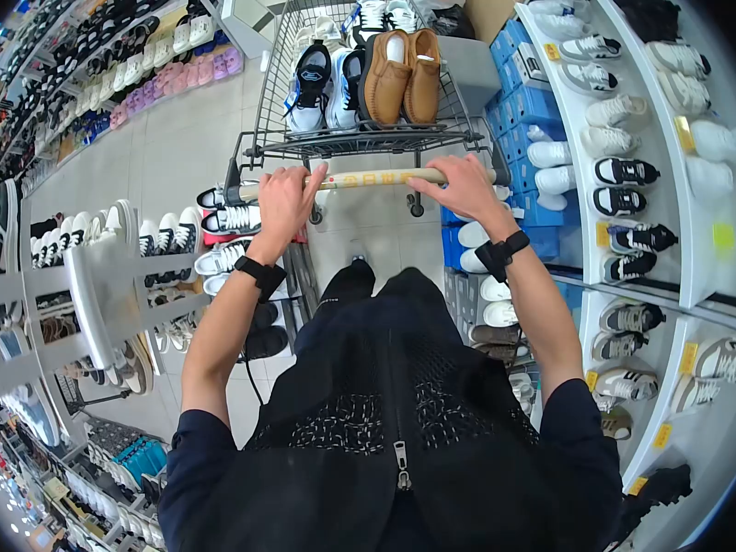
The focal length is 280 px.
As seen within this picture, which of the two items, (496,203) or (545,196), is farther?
(545,196)

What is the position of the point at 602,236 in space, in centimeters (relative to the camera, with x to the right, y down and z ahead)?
(76.8, -12.8, 68.2)

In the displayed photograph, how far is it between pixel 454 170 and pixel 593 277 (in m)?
0.696

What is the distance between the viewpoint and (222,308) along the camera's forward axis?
347mm

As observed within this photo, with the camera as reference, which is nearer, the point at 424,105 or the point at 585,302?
the point at 424,105

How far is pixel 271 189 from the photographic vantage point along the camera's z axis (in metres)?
0.412

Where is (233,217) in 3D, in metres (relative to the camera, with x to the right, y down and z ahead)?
(-0.450, -0.198, 0.862)

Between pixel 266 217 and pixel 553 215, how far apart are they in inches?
45.99

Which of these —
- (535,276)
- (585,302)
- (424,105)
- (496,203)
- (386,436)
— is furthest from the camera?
(585,302)

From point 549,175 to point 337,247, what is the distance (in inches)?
41.30

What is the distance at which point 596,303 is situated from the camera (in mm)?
720

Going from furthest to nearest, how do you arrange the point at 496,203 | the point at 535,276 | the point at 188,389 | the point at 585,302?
the point at 585,302
the point at 496,203
the point at 535,276
the point at 188,389

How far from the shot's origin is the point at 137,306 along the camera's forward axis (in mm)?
599

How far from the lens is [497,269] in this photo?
0.426 meters

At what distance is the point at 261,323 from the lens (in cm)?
89.8

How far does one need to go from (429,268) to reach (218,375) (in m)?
1.283

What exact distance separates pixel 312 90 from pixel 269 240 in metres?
0.436

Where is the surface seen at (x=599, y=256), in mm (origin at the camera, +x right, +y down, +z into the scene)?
(771, -64, 708)

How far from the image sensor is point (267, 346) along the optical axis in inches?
36.18

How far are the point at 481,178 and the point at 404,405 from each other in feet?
1.162

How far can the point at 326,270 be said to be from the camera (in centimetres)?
145.6

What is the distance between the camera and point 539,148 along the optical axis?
2.705 ft
